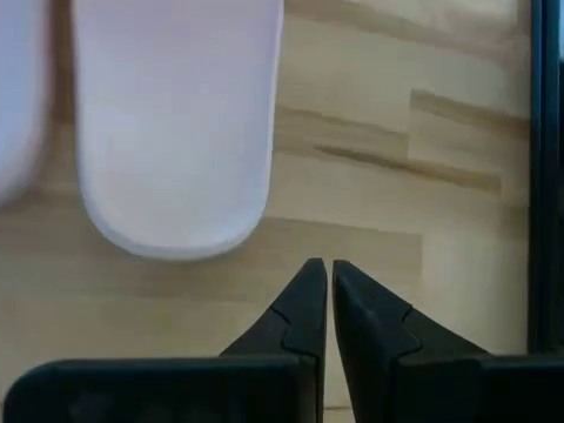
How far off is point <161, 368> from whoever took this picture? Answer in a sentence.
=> I'd say 1.4 inches.
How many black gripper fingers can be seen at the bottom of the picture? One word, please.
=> Two
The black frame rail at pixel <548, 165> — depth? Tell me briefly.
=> Close to 9.3 inches.
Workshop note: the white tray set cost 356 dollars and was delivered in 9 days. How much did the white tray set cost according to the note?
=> The white tray set cost 356 dollars.
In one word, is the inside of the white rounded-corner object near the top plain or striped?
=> Plain
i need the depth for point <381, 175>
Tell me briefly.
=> Roughly 8.4 inches from the viewpoint.
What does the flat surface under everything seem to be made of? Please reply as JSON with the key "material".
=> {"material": "wood"}
